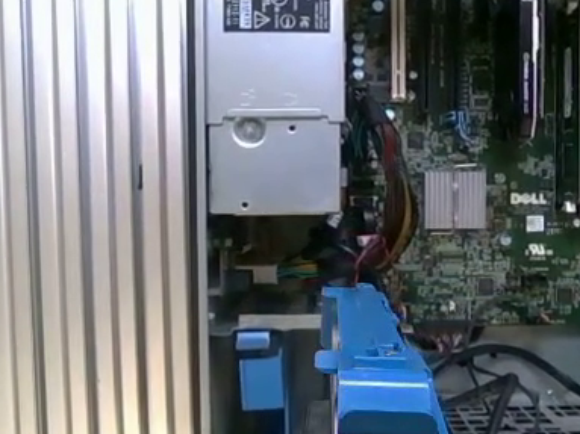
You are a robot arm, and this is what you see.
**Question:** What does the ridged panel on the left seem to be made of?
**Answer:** It seems to be made of silvery metal.

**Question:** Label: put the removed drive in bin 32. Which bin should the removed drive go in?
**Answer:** Bin 32

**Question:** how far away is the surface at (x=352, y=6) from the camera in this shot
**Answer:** Roughly 43.4 centimeters.

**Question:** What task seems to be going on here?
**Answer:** Working on an open computer

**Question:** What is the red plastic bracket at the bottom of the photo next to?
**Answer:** The plastic bracket at the bottom is blue, not red, and it is next to some black cables.

